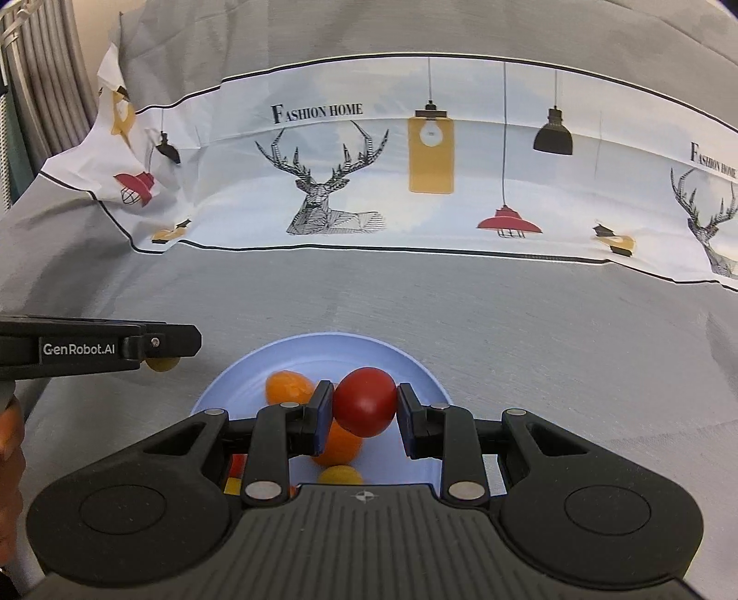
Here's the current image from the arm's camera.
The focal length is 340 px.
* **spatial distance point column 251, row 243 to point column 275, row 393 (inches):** 9.5
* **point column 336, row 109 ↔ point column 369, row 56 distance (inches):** 3.5
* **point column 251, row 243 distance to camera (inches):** 16.3
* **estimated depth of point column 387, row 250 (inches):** 14.8
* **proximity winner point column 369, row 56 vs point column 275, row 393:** point column 275, row 393
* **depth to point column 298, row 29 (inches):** 13.6
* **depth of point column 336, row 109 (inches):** 16.3
